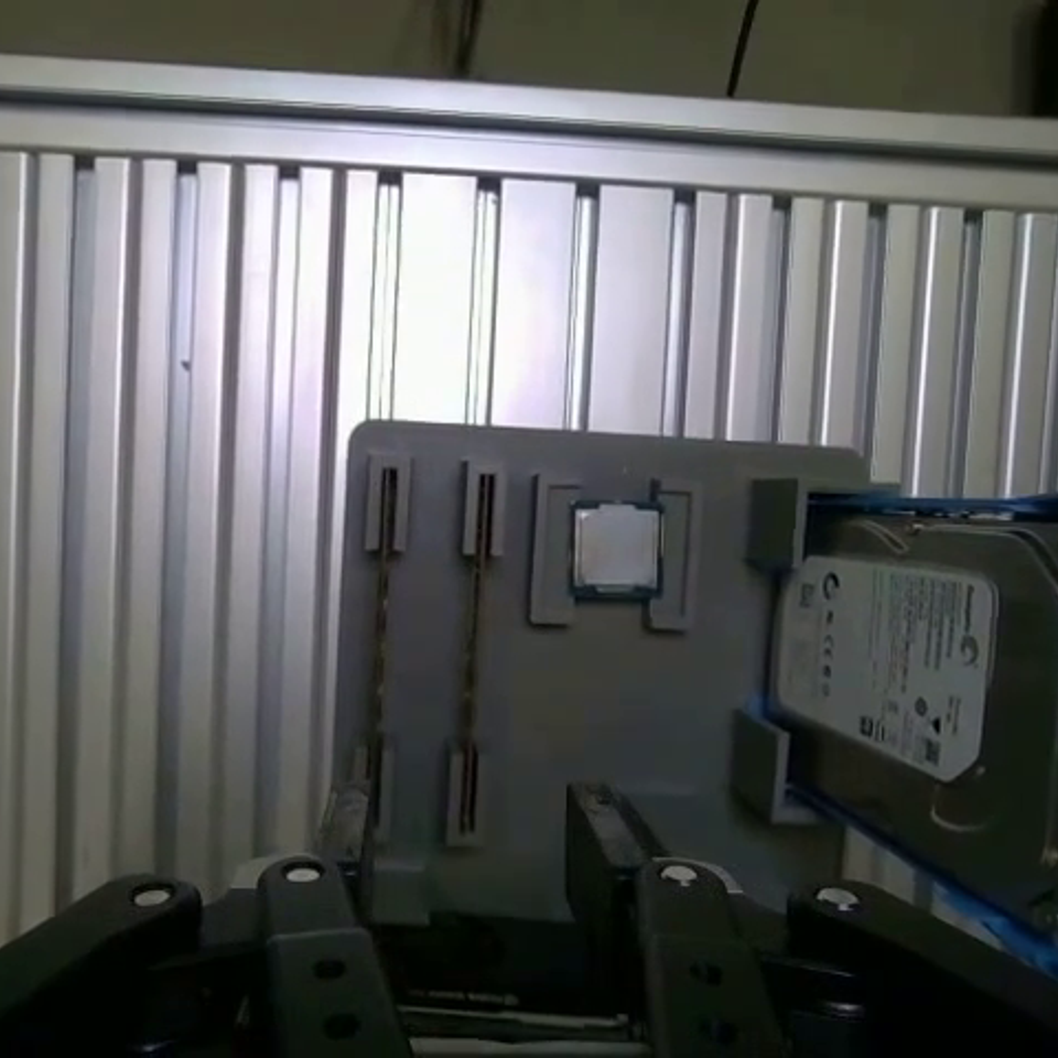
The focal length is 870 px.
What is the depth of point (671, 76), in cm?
44.9
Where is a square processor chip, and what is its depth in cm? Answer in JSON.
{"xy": [613, 549], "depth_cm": 33.4}
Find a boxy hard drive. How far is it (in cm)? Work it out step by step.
Location: (918, 673)
Edge pixels: (942, 501), (942, 878)
Apparent span = 878 - 501 = 377 px
Real span ~ 10.7 cm
Depth = focal length * real span / apparent span = 870 * 10.7 / 377 = 24.7 cm
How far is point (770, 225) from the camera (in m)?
0.351
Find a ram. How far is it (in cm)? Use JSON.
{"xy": [472, 640], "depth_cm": 34.3}
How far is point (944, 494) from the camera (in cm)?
35.4
